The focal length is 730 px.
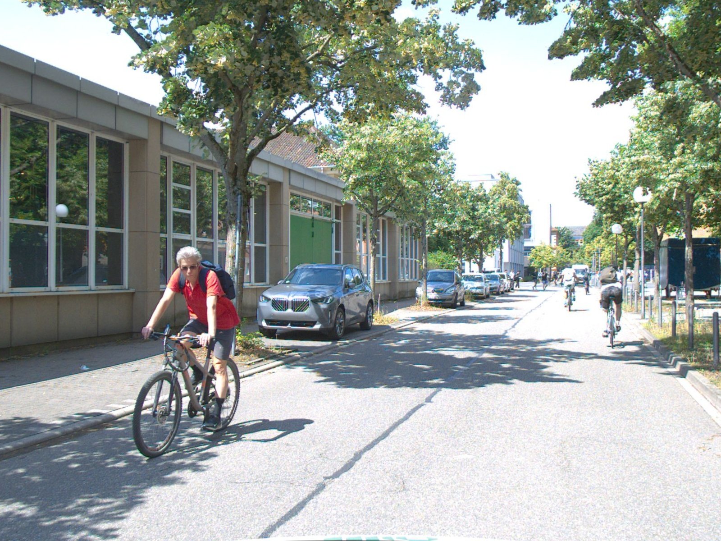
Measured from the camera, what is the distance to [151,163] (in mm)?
15707

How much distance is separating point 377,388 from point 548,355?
16.8 feet

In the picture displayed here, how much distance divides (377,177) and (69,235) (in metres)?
8.91

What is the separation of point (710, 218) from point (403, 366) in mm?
29567

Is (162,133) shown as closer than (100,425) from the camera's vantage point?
No

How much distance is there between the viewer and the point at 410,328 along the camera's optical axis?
20.0m

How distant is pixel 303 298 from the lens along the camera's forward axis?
52.2 ft

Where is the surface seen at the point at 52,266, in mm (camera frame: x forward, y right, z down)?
(13422, -5731, -76)

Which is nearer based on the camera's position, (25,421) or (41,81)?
(25,421)

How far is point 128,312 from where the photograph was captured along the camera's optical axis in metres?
15.4

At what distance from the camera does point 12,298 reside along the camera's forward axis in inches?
482

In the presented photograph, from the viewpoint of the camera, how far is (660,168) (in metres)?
18.3

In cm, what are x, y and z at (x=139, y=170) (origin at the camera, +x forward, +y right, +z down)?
(1560, -478, -207)

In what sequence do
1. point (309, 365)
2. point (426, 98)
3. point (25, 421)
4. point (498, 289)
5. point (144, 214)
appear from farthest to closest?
point (498, 289), point (144, 214), point (426, 98), point (309, 365), point (25, 421)

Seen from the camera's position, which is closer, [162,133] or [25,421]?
[25,421]

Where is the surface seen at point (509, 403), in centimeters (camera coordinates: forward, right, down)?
(849, 173, 147)

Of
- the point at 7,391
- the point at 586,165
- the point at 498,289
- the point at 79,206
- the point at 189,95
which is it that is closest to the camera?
the point at 7,391

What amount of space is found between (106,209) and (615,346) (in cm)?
1157

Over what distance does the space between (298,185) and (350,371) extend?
534 inches

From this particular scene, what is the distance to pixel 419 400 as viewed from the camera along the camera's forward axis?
864 cm

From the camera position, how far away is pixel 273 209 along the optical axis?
2299cm

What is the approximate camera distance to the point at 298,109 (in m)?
17.3

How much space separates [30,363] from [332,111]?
7.07 m
